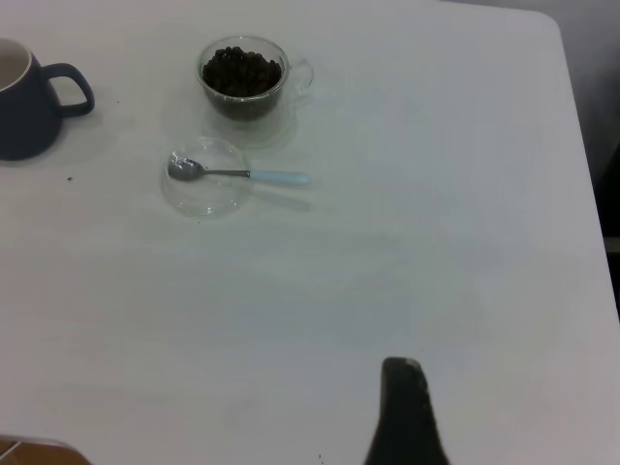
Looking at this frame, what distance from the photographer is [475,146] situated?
606 millimetres

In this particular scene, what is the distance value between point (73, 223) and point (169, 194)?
88mm

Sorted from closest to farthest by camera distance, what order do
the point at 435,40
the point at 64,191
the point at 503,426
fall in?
1. the point at 503,426
2. the point at 64,191
3. the point at 435,40

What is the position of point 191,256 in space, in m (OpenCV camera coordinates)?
(-0.101, 0.016, 0.523)

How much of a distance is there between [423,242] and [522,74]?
0.26 meters

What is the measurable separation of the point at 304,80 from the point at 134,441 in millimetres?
402

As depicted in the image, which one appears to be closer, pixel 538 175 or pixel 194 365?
pixel 194 365

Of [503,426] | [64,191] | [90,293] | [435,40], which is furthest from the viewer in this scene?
[435,40]

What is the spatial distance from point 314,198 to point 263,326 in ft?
0.46

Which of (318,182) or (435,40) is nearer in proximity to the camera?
(318,182)

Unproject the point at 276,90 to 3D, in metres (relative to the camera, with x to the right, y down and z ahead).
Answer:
(-0.026, -0.137, 0.549)

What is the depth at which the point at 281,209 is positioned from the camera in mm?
554

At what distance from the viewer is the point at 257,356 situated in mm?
476

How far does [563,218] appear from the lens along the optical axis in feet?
1.85

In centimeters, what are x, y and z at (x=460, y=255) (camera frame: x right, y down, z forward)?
(14.2, 1.6, 53.7)

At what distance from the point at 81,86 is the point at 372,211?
0.984ft

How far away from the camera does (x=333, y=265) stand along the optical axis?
52.4 cm

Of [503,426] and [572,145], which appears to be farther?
[572,145]

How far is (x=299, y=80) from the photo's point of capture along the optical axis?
0.64 meters

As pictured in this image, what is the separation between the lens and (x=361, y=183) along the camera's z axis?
0.57 metres

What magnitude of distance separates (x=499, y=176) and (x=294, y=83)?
236mm

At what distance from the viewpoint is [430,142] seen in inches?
23.87

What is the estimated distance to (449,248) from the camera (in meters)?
0.54
